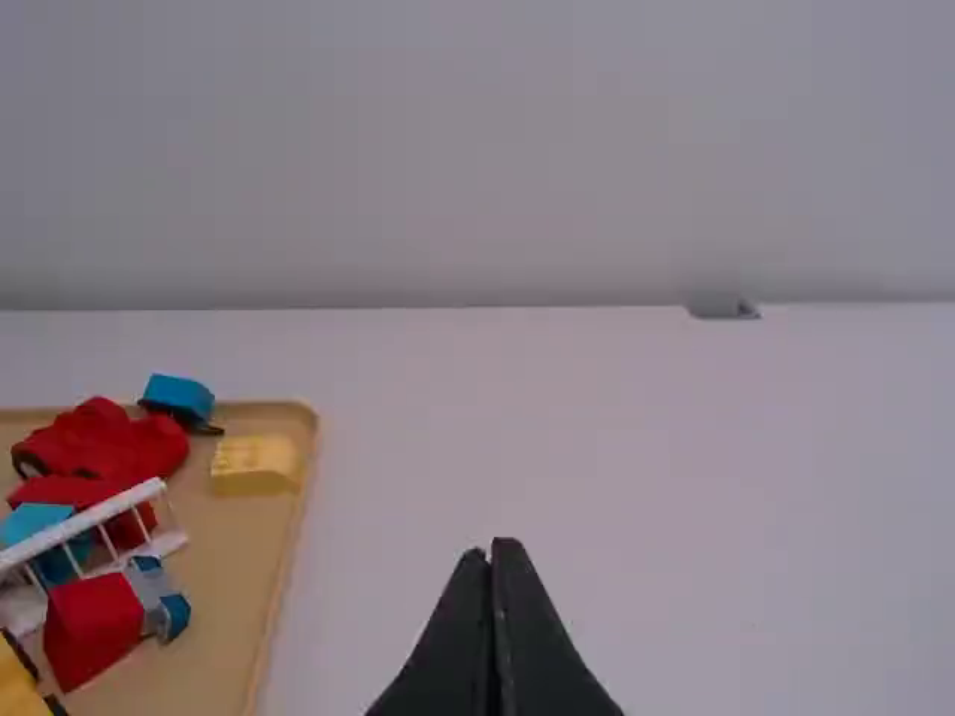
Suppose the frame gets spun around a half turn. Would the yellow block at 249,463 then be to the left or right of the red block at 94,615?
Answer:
Left
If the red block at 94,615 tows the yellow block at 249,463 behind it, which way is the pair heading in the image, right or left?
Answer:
Left
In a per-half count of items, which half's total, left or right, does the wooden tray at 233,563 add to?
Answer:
Left
